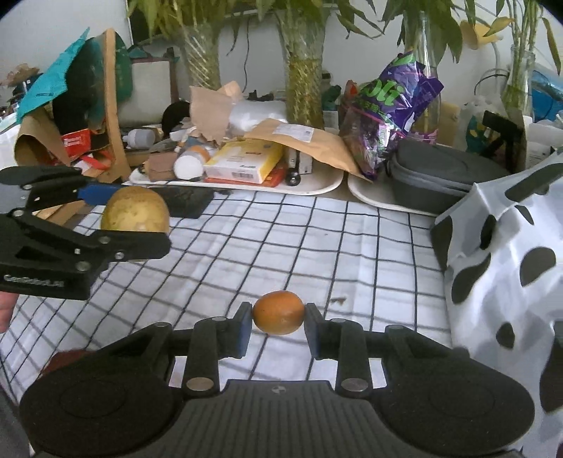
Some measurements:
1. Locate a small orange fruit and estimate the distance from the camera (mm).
x=277, y=311, 138 mm
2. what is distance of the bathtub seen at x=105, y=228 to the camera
I don't see any bathtub in this image.
